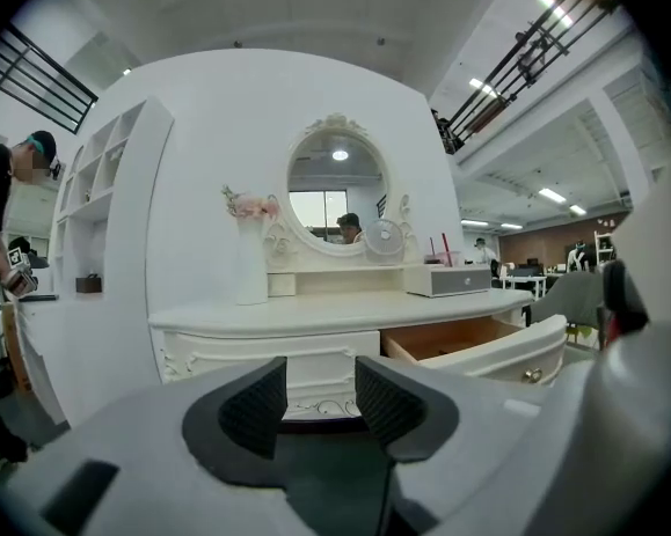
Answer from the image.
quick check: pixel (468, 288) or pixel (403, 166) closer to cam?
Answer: Closer: pixel (468, 288)
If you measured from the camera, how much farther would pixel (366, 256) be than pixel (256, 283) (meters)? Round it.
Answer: That's about 0.21 metres.
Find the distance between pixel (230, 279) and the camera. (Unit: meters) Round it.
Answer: Depth: 0.70 metres.
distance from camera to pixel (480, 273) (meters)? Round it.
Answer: 0.44 metres or so.
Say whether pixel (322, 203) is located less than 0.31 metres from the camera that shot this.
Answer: No
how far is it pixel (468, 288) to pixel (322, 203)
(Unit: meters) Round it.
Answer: Approximately 0.65 metres.
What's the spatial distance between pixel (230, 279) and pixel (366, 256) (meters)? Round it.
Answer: It comes to 0.59 metres.
